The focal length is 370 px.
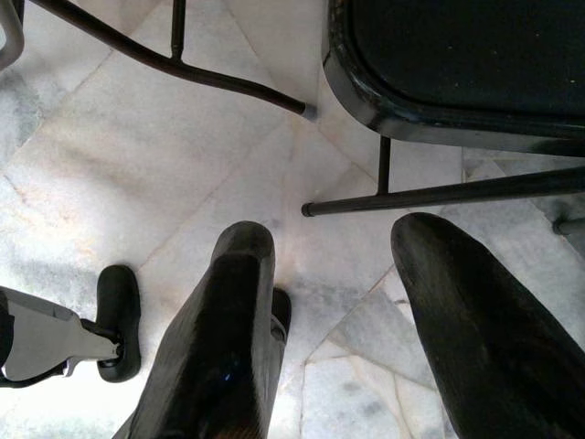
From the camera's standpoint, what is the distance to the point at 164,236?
65.4 centimetres

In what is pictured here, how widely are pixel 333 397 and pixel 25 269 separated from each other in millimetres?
590

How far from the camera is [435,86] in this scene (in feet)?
0.729

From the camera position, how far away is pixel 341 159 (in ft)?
2.147

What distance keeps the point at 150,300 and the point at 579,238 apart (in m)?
0.755

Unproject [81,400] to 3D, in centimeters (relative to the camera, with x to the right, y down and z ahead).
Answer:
(-36.7, 32.0, 64.6)

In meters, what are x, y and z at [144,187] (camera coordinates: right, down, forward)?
(-0.262, -0.051, 0.660)

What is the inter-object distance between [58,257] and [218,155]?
0.339m

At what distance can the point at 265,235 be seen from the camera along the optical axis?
0.105m

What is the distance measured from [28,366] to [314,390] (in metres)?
0.428

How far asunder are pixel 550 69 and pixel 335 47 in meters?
0.130

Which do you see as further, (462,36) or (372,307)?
(372,307)

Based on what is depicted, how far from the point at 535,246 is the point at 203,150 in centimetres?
60.8

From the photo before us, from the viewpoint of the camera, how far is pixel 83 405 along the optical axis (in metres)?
0.645

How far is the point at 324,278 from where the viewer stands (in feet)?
2.123

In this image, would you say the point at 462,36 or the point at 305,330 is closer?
the point at 462,36

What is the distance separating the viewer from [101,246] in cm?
65.7

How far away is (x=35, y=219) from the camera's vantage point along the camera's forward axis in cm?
66.5

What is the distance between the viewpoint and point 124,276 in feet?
2.097

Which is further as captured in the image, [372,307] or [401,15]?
[372,307]

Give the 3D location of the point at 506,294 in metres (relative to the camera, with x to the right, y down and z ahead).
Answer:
(0.039, 0.014, 0.066)
